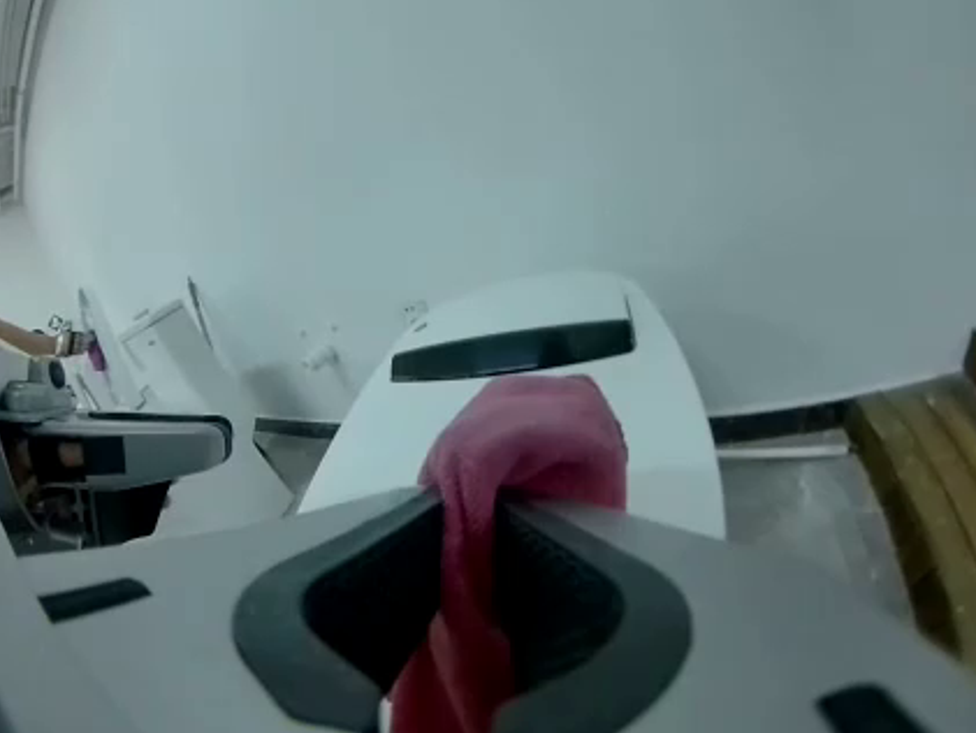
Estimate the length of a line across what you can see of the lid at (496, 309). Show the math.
Actual size: about 28.5 cm
Opposite edges: (421, 320), (621, 292)
Size in pixels = sqrt((621 - 421)^2 + (320 - 292)^2) = 202 px
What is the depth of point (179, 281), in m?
1.133
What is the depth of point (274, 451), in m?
1.312
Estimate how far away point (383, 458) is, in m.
0.343
